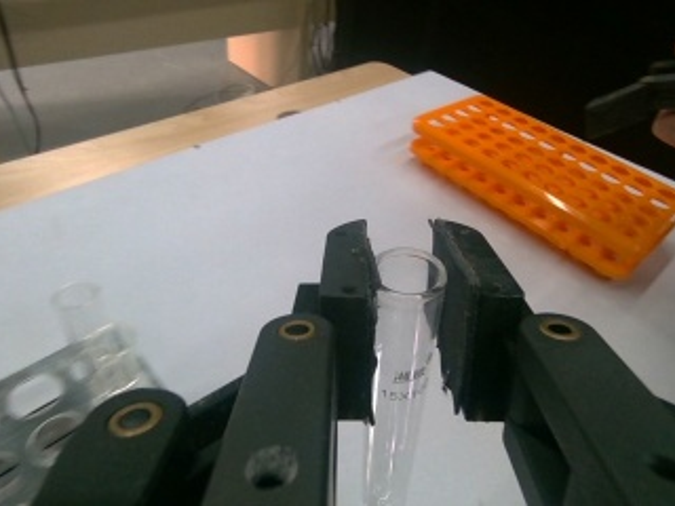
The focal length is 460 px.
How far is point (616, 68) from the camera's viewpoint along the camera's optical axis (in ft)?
3.30

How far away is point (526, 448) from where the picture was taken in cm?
7.1

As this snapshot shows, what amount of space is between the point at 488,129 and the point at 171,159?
0.31 m

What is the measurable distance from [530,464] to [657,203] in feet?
1.36

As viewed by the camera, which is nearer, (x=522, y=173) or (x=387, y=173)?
(x=522, y=173)

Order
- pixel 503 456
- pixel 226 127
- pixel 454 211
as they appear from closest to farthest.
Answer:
pixel 503 456
pixel 454 211
pixel 226 127

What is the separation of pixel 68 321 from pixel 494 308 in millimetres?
160

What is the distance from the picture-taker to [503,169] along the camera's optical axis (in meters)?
0.40

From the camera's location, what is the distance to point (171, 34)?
5.067ft

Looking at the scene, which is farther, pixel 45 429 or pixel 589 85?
pixel 589 85

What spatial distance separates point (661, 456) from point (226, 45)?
8.732ft

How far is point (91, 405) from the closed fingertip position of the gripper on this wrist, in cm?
14.4

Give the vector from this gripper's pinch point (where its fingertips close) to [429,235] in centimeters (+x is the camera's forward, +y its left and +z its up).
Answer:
(28.5, -6.6, 2.2)

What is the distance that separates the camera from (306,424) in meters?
0.05

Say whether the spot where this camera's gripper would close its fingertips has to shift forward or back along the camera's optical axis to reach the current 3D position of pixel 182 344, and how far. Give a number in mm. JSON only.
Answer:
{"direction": "forward", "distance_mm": 179}

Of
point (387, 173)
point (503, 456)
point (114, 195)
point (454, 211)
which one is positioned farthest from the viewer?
point (387, 173)

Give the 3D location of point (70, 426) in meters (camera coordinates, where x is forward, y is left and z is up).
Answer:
(0.176, 0.101, -0.066)

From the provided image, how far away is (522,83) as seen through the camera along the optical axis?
1193 mm

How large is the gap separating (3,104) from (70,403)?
1581 mm

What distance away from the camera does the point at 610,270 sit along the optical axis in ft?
1.18

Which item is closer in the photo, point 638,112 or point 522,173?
point 638,112

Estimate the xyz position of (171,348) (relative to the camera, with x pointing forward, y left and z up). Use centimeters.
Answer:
(28.8, 10.3, -6.0)

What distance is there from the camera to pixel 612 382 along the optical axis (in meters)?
0.06

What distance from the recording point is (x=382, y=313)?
0.09 m

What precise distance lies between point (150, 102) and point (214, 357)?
1.88m

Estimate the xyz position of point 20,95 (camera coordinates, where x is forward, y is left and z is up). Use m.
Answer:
(1.363, 0.933, 0.463)

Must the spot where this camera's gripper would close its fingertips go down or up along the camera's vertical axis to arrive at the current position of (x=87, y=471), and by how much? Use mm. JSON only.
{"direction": "down", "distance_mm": 18}
